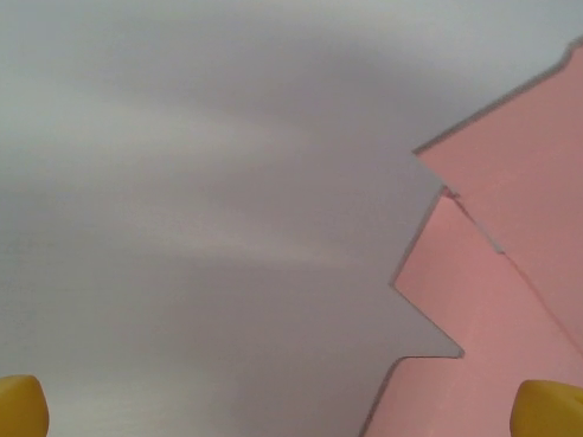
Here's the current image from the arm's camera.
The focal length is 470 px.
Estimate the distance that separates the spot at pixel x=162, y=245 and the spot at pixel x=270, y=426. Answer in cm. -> 9.6 cm
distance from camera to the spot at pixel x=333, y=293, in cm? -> 24.8 cm
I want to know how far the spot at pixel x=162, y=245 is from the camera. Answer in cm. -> 21.5 cm
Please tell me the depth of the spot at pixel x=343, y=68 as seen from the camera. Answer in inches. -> 12.5 in
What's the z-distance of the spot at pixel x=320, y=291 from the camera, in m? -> 0.245 m
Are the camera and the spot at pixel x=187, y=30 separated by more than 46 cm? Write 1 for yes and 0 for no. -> 0
